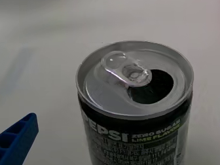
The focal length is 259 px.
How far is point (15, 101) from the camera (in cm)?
24.4
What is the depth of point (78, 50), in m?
0.313
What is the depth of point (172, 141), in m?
0.107
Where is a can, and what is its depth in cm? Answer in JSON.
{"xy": [135, 132], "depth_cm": 9.7}
